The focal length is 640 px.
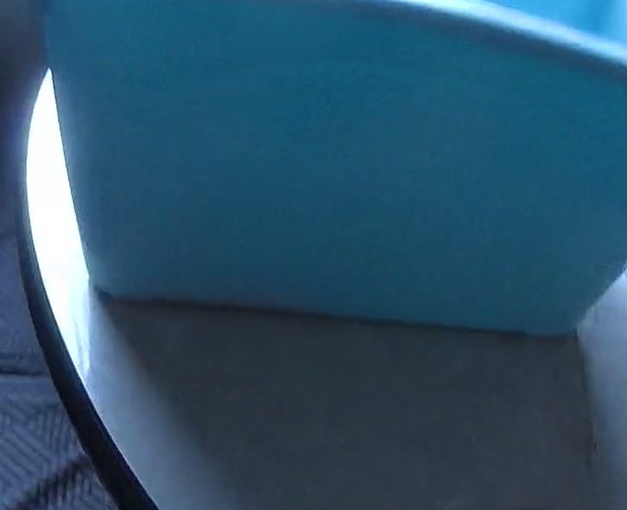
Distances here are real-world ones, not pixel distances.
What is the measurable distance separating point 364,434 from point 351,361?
1.38 inches

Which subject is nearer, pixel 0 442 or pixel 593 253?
pixel 593 253

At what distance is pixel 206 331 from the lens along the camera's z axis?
0.869ft

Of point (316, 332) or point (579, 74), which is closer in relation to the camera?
point (579, 74)

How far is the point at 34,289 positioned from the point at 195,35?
5.33 inches

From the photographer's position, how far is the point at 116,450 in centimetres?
21.9

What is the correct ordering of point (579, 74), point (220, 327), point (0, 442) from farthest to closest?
point (0, 442)
point (220, 327)
point (579, 74)

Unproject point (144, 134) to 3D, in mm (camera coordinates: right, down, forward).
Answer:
(-62, -45, 230)

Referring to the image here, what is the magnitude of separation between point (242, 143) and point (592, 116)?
0.414ft

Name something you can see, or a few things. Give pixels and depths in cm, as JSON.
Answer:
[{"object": "table", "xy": [365, 436], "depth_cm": 24.3}]

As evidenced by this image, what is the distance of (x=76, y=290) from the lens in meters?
0.27

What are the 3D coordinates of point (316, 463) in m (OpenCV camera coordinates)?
(0.000, 0.076, 0.230)

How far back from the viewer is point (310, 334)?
10.82 inches

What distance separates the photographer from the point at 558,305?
29.7 cm

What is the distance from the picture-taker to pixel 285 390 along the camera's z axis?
25.1cm

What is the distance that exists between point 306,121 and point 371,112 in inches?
0.90

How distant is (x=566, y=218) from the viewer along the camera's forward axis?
25.9 centimetres

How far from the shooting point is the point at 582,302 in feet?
0.98
